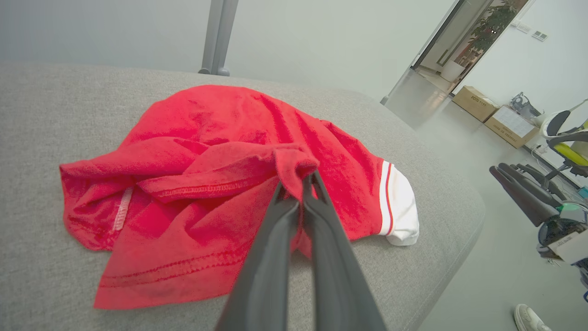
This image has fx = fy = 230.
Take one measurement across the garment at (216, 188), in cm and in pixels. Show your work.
Actual size: about 30.1 cm
Endpoints: (67, 228), (366, 148)
Apparent size = sqrt((366 - 67)^2 + (228 - 148)^2) = 310 px
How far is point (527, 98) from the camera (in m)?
2.48
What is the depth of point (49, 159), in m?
0.18
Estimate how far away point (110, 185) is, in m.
0.17
